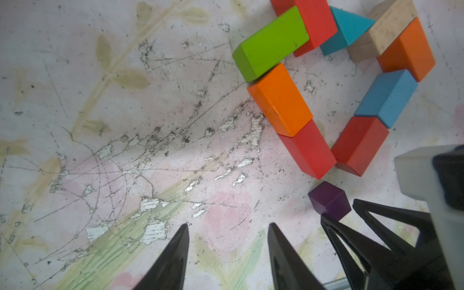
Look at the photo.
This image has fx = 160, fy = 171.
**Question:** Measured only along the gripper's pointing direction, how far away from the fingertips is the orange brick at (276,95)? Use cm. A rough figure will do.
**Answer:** 9 centimeters from the fingertips.

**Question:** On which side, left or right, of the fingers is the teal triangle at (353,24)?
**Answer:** Right.

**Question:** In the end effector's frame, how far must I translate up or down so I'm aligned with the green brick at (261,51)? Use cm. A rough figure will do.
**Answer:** It's 9 centimeters up.

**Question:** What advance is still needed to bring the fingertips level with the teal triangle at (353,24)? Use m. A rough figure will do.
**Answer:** That'd be 0.12 meters.

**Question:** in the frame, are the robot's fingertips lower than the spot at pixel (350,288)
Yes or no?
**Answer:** No.

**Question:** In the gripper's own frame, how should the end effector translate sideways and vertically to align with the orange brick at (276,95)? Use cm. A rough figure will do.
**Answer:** Move 4 centimeters right and 6 centimeters up.

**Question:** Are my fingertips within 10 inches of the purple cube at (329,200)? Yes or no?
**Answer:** Yes

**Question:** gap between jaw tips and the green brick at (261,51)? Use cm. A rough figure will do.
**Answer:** The gap is 13 centimeters.

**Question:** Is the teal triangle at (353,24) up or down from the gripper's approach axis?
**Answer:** Move up.

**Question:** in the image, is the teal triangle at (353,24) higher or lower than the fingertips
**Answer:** The teal triangle at (353,24) is higher in the image.

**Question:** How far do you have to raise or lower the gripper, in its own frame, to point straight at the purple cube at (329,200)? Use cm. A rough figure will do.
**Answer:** Move 5 centimeters down.

